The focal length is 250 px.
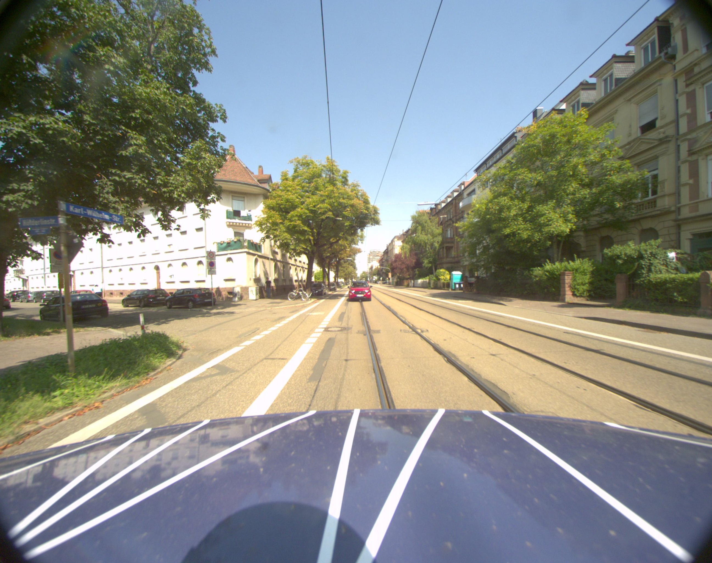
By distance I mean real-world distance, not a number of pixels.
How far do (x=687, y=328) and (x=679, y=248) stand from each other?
9709mm

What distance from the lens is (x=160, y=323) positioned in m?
11.5

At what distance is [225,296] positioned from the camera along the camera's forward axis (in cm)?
2105

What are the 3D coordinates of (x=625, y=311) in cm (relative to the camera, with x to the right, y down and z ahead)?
(1121, 114, 1045)

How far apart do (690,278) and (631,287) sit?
1.73 meters

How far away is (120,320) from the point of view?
12871mm

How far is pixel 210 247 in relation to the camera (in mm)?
22983

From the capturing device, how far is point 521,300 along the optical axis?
57.1 feet

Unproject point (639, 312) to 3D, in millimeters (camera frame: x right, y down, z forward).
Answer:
(11286, 1122, 10015)

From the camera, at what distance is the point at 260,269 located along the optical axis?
22808mm

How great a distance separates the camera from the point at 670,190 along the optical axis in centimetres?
1371

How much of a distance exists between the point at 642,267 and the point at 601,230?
10.0 metres

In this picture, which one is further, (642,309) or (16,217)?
(642,309)

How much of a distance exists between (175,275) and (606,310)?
31.8m

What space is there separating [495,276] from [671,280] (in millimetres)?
10764

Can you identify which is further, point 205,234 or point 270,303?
point 205,234

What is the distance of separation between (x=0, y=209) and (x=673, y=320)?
2142 cm

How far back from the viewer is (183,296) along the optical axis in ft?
56.2

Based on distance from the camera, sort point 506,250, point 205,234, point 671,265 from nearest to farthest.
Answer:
1. point 671,265
2. point 506,250
3. point 205,234

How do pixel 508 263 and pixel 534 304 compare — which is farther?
pixel 508 263

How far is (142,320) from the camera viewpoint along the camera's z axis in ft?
41.8

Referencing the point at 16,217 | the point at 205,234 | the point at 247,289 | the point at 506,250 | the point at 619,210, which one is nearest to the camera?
the point at 16,217

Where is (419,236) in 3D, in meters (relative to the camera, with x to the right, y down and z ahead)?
(10.18, -7.80, 41.21)
